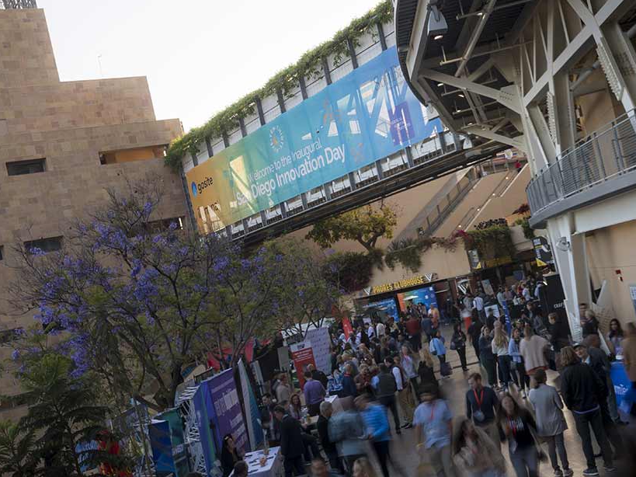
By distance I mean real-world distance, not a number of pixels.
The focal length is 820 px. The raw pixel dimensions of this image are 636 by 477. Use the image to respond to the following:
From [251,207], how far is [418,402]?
27.2 meters

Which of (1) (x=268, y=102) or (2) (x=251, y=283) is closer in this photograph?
(2) (x=251, y=283)

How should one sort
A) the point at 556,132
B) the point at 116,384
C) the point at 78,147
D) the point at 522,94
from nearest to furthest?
the point at 116,384 < the point at 556,132 < the point at 522,94 < the point at 78,147

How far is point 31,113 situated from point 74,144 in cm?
438

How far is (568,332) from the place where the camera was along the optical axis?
1987 cm

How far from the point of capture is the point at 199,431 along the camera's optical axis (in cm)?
1226

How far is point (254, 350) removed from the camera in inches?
1234

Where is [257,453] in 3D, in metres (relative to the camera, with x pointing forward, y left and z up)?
(14.09, 1.04, -3.69)

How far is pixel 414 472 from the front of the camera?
12.6 metres

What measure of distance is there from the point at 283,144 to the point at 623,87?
92.2 feet

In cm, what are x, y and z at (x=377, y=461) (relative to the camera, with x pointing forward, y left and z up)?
(1222, -89, -332)

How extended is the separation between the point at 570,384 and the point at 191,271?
1370 centimetres

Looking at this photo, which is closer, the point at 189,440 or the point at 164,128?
the point at 189,440

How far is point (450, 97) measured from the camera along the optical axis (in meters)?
27.4

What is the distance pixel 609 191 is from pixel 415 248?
28.3 meters

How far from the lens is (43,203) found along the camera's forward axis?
45397mm

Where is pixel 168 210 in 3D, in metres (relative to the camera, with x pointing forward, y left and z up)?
(48.92, 8.96, 1.69)

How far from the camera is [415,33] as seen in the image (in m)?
18.5

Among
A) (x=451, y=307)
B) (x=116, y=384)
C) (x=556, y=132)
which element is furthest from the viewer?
(x=451, y=307)

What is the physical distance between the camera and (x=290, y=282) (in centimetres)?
3332

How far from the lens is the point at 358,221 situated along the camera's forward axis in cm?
4610

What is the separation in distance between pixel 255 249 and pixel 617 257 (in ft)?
90.7
